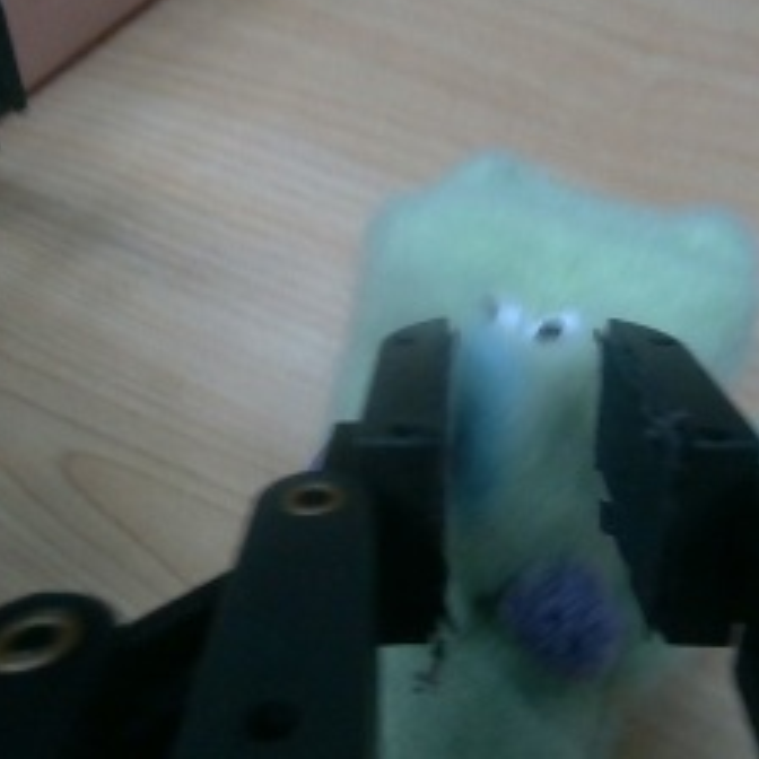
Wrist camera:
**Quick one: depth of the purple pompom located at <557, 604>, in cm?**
Roughly 8.6 cm from the viewpoint.

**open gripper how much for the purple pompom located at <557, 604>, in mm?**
11 mm

